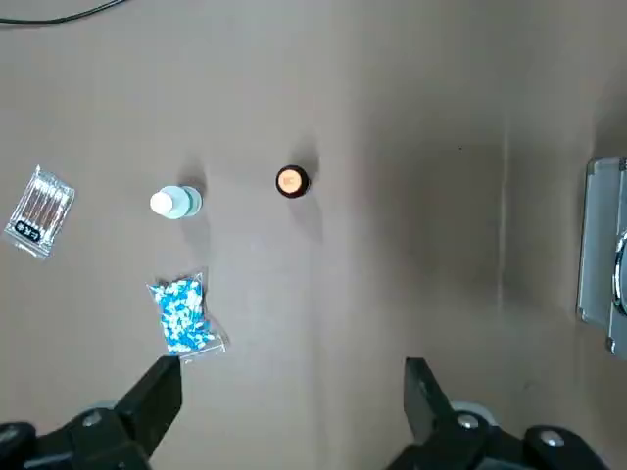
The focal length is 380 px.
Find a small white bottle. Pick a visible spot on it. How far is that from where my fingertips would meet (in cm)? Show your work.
Where the fingertips would meet: at (295, 363), depth: about 15.6 cm
Small white bottle: at (174, 203), depth: about 50.6 cm
Ahead = object depth - fingertip depth = 50.6 - 15.6 = 35.0 cm
Right of the fingertips: about -17.9 cm
Down from the fingertips: about -10.0 cm
Straight-line distance = sqrt(ahead^2 + right^2 + down^2) = sqrt(35.0^2 + (-17.9)^2 + (-10.0)^2) = 40.6 cm
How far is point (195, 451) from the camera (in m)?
0.638
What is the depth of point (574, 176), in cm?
56.9
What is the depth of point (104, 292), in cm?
60.8
